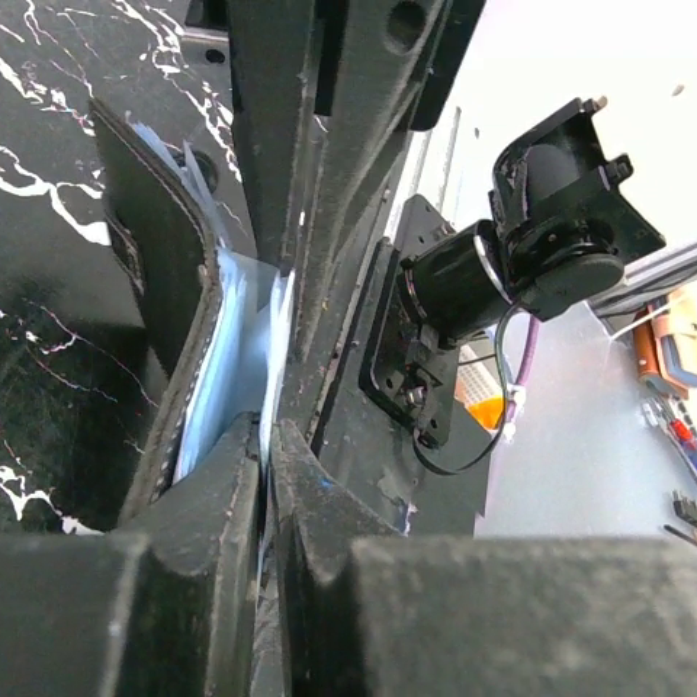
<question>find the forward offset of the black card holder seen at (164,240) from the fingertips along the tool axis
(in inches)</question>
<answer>2.3</answer>
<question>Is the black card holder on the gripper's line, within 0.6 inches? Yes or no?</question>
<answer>no</answer>
